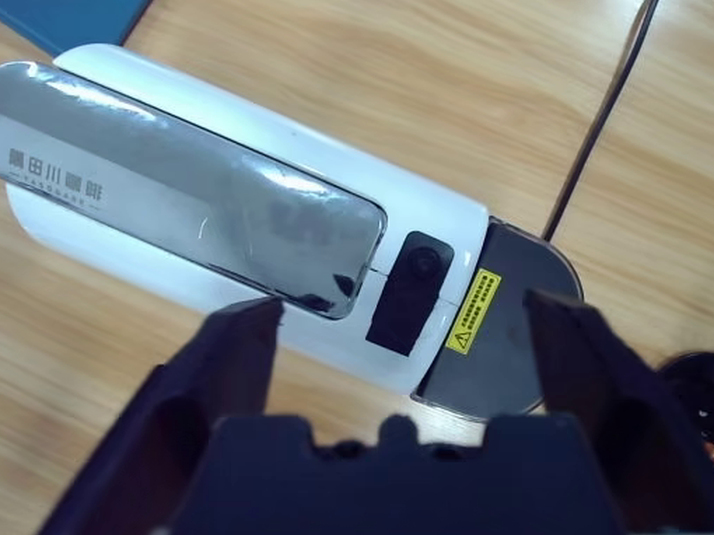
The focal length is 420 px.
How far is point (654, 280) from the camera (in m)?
0.386
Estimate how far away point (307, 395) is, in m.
0.389
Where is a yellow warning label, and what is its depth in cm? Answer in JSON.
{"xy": [486, 283], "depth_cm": 21.6}
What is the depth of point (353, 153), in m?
0.176
